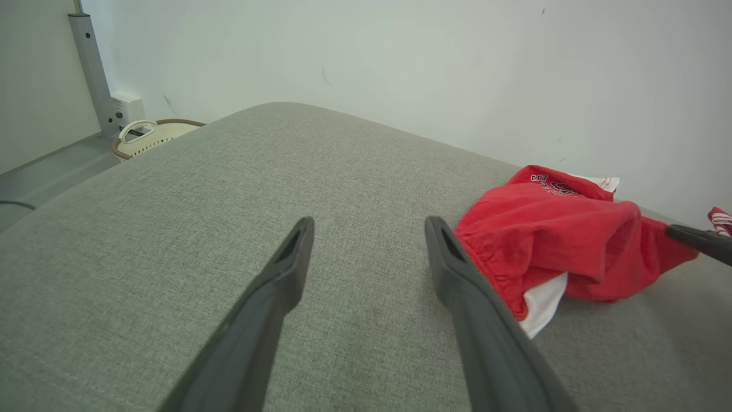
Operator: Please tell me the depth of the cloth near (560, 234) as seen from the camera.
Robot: Approximately 14.6 centimeters.
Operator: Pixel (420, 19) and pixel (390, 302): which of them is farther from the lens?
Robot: The more distant is pixel (420, 19).
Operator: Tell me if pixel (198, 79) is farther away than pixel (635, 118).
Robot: yes
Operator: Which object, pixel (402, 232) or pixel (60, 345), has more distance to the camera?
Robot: My answer is pixel (402, 232).
